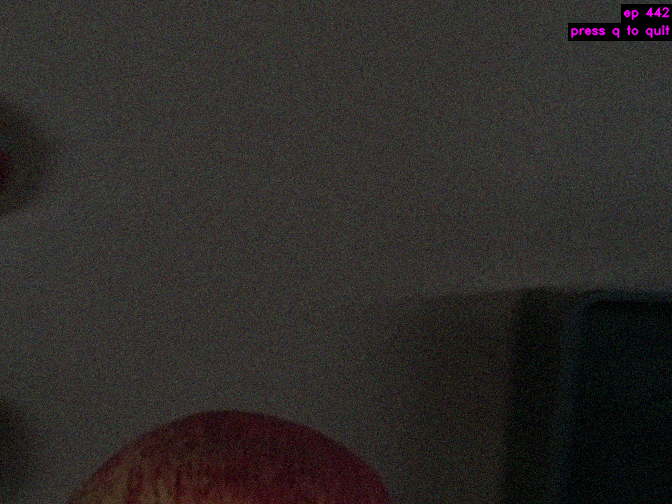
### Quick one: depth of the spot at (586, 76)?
~43.0 centimetres.

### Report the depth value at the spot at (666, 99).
~43.3 centimetres.

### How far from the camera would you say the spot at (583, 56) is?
~42.9 centimetres.

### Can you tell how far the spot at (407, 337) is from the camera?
~43.3 centimetres.

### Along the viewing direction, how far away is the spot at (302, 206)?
~42.5 centimetres.

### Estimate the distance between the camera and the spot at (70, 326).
~42.2 centimetres.

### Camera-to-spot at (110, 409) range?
~42.6 centimetres.

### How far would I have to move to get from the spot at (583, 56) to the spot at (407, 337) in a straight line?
~15.9 centimetres.

